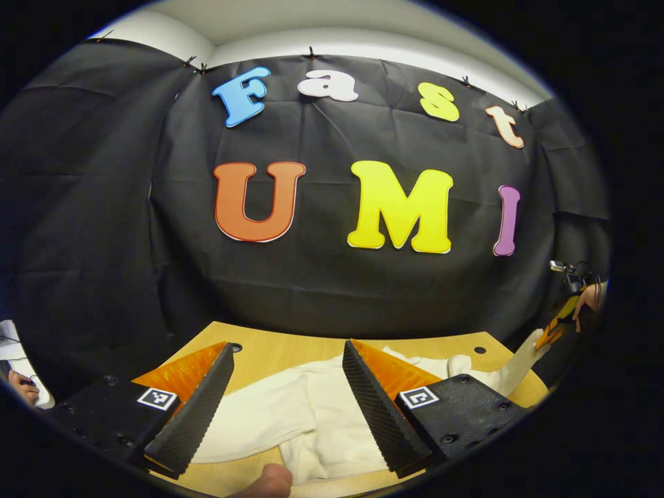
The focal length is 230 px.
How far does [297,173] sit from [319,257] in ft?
0.973

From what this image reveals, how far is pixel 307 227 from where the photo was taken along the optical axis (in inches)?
25.06

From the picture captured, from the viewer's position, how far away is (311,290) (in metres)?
0.646

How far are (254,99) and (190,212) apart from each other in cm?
53.9

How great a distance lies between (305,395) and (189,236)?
62.6 centimetres

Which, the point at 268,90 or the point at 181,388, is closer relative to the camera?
the point at 181,388

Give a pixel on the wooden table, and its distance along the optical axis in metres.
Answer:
(279, 349), 0.565 metres

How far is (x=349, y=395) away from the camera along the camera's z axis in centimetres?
37.6

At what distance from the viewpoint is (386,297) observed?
2.146ft

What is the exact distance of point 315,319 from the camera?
0.659 metres

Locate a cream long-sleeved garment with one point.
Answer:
[300,415]

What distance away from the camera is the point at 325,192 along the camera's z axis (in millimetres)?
629

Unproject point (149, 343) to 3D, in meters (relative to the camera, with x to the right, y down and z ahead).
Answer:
(-0.696, 0.428, 0.567)

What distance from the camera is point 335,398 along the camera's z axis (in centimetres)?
36.2

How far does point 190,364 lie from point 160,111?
0.987 m

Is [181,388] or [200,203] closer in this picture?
[181,388]

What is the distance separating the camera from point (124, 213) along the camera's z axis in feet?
1.601

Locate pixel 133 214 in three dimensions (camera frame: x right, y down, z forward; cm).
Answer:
(-66.5, -14.6, 51.8)
